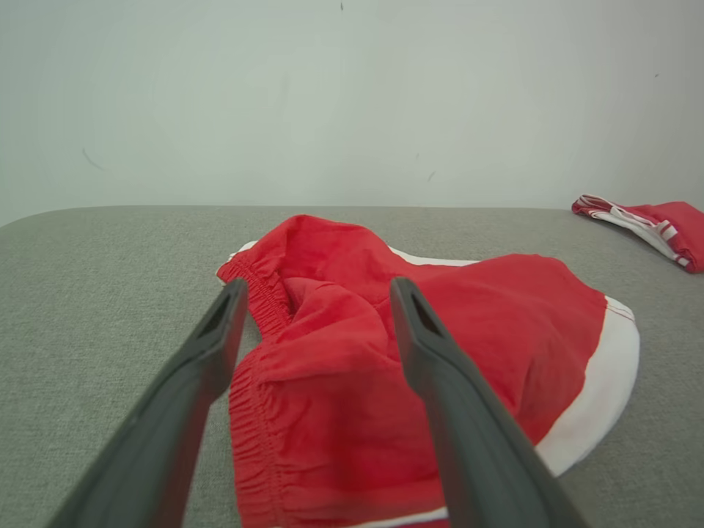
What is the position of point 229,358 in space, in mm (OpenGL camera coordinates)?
(-29, -22, -82)

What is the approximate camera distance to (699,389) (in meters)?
0.237

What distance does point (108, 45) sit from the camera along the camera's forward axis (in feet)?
1.371

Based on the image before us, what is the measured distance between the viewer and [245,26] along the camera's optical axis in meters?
0.444

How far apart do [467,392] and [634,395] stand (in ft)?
0.722

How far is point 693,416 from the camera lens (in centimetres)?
22.0

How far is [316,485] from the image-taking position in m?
0.122

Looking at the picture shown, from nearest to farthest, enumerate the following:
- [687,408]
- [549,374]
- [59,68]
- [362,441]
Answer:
[362,441] → [549,374] → [687,408] → [59,68]

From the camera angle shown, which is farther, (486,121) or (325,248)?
(486,121)

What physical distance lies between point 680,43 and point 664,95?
0.079 m

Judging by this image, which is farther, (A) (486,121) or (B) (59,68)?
(A) (486,121)

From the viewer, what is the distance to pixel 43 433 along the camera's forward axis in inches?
6.18

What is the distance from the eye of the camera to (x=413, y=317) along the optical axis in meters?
0.089

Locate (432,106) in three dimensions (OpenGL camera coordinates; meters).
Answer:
(0.120, 0.238, -0.546)

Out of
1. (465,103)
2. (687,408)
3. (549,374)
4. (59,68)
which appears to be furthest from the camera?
(465,103)

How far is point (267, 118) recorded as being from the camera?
0.504 meters

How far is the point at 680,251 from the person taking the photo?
0.367 m

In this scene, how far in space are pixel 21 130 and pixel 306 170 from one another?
41.3 cm

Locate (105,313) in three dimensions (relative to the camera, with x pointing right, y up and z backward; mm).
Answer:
(-167, -34, -225)

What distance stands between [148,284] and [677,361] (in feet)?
1.226

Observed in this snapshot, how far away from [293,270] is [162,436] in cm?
19.2

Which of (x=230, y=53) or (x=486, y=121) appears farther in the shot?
(x=486, y=121)

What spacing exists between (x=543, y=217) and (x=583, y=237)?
6.2cm
